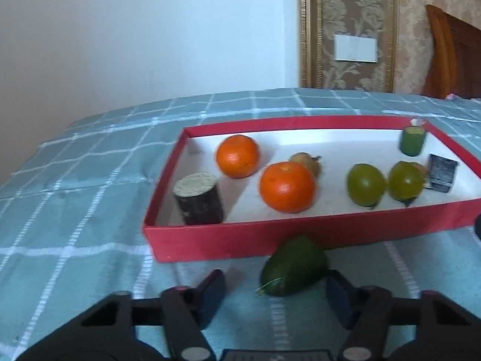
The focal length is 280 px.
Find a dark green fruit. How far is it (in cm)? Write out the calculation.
Pixel: (294, 266)
Endpoints: (260, 285), (322, 248)
Apparent span = √((322 − 260)² + (285 − 248)²) = 72 px
True span ≈ 4.2 cm
Distance = focal length × true span / apparent span = 280 × 4.2 / 72 = 16.3 cm
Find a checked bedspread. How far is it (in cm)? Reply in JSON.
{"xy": [81, 204], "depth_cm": 24.2}
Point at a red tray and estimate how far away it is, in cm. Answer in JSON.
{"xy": [321, 233], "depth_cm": 17.7}
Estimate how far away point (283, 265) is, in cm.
15.1
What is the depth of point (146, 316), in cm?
8.7
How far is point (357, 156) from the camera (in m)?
0.30
